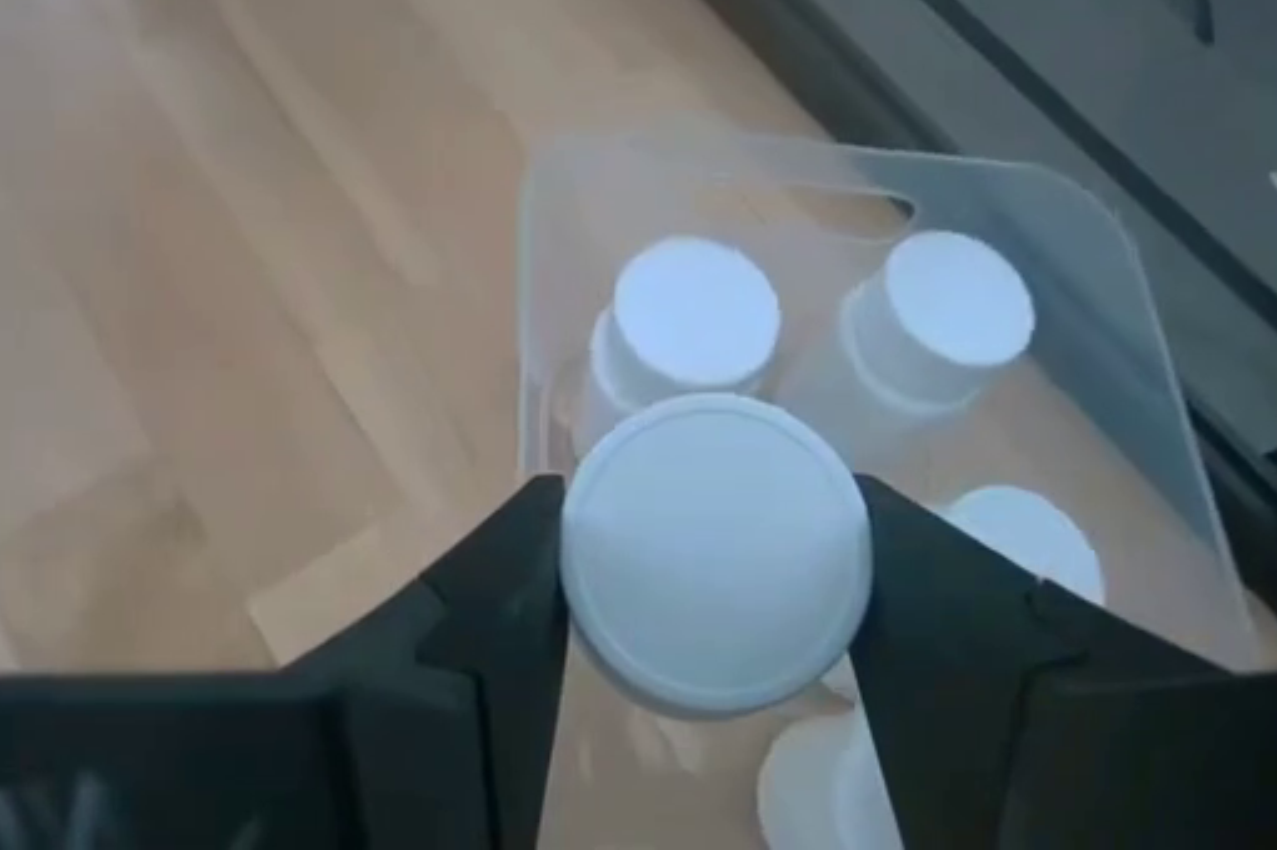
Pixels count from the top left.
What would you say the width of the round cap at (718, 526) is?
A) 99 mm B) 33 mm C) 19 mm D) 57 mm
B)
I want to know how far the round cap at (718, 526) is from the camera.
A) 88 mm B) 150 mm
A)
